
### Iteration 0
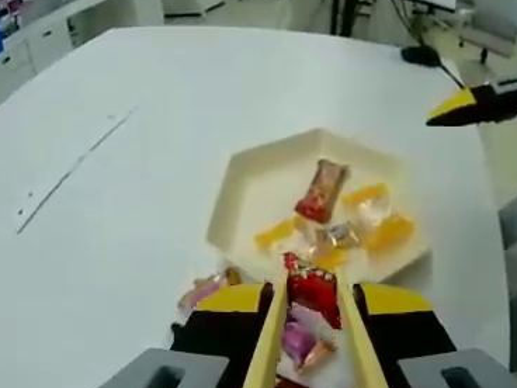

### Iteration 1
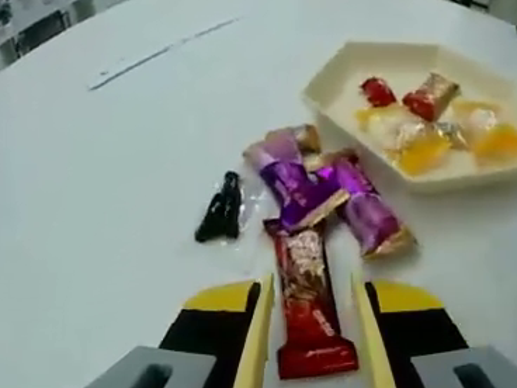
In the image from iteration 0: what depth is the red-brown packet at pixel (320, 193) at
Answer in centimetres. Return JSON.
{"answer_cm": 30}
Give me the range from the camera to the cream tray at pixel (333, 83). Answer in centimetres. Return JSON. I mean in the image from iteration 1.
{"answer_cm": 25}
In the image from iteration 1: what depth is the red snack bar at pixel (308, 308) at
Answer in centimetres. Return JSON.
{"answer_cm": 14}
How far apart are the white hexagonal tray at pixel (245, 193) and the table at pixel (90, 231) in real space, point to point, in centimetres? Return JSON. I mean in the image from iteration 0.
{"answer_cm": 20}
